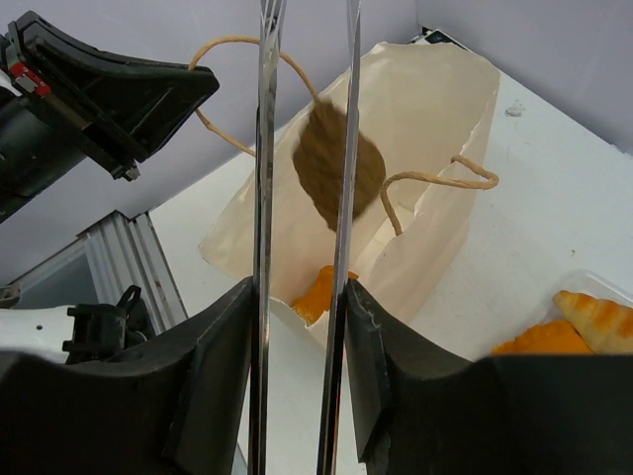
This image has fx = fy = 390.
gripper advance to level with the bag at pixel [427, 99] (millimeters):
277
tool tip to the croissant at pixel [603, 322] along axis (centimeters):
12.3
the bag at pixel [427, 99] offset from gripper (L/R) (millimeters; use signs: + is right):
+116
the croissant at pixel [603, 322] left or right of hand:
right
